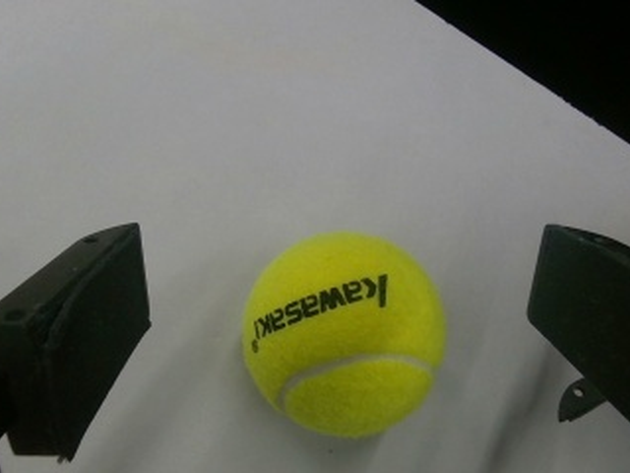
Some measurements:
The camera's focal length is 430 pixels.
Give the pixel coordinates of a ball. 343,330
